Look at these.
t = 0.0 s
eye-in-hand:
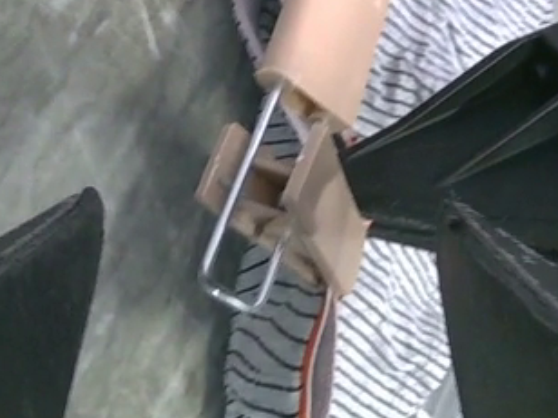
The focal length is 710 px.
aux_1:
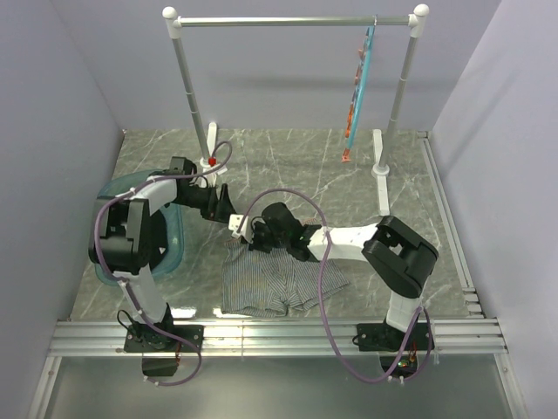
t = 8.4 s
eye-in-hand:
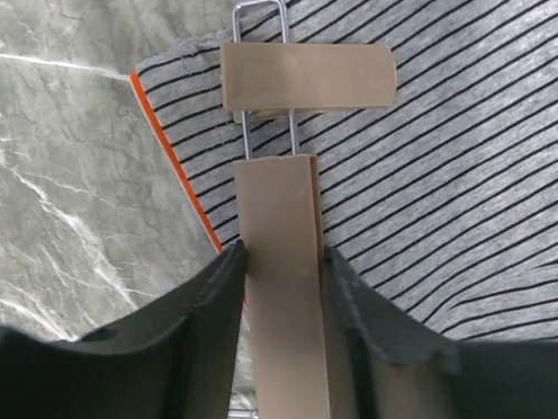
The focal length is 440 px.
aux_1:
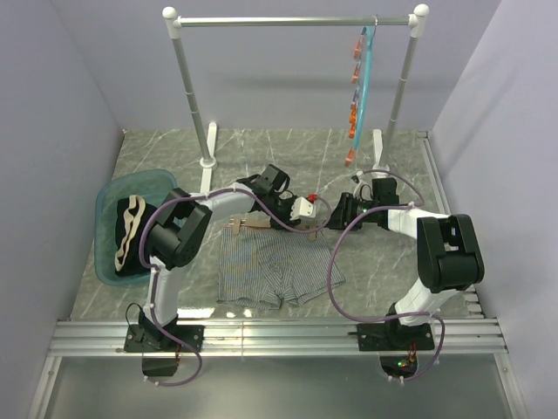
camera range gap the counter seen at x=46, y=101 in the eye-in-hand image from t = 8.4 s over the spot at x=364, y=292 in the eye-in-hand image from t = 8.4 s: 7.0 cm.
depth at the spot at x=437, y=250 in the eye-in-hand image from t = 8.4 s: 15.1 cm.
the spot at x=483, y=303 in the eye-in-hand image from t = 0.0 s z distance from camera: 11.6 cm.
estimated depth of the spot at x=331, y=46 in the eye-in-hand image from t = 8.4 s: 14.1 cm.
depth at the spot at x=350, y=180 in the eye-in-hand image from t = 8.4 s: 15.4 cm.
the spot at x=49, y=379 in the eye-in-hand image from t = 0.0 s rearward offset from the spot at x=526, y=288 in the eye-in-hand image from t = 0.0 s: 2.7 cm.
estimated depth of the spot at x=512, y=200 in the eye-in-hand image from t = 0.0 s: 18.6 cm.
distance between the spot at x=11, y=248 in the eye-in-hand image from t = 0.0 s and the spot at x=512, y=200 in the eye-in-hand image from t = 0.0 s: 12.7 cm.
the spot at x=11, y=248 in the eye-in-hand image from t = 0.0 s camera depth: 11.2 cm.
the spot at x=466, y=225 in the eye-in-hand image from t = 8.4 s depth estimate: 14.9 cm.
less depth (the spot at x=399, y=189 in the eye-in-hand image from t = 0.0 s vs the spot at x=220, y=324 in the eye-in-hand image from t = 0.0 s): The spot at x=399, y=189 in the eye-in-hand image from t = 0.0 s.
